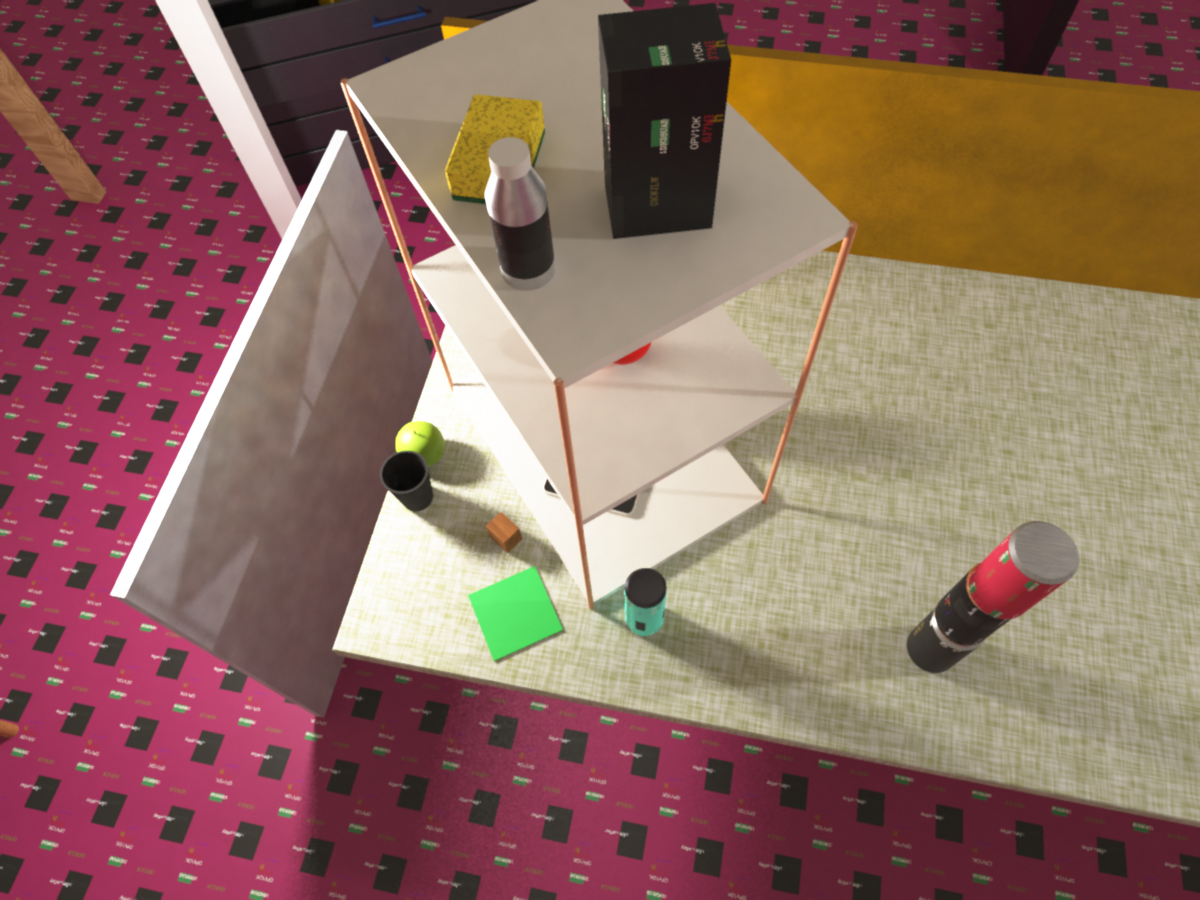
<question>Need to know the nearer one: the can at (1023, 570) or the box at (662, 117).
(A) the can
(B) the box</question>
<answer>(B) the box</answer>
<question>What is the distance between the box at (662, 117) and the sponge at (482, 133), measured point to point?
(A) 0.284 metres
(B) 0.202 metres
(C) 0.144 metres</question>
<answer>(B) 0.202 metres</answer>
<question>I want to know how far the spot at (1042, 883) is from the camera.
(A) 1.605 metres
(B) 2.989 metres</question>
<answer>(A) 1.605 metres</answer>
